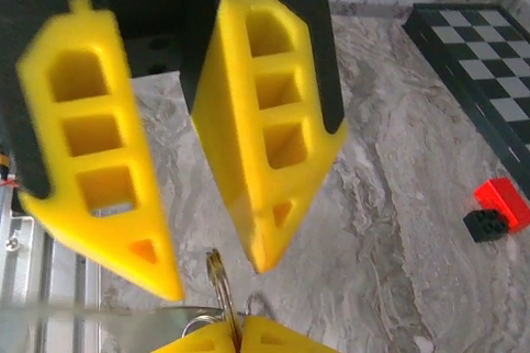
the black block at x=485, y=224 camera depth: 47.2 centimeters
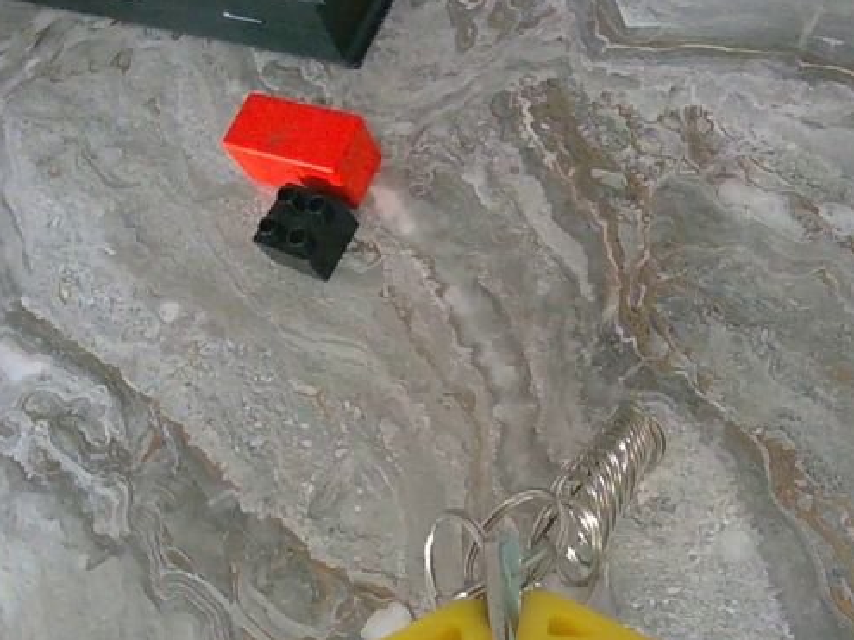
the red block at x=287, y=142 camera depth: 28.9 centimeters
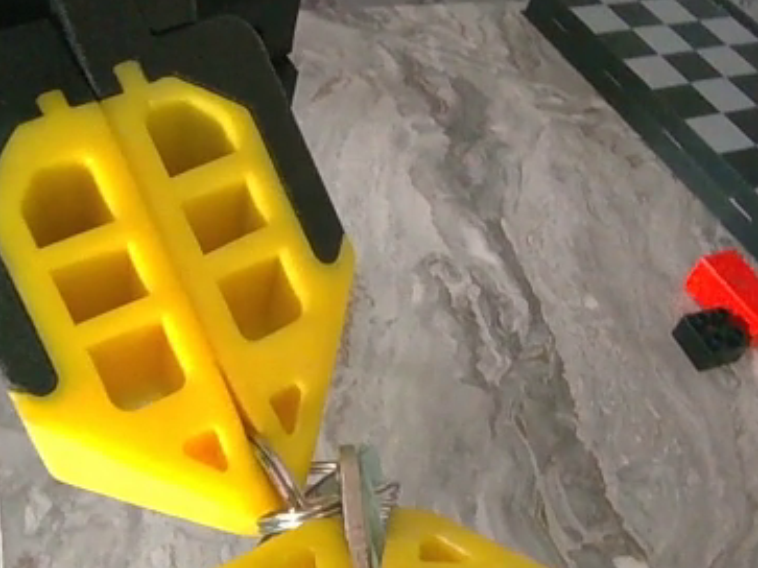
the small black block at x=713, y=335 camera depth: 50.0 centimeters
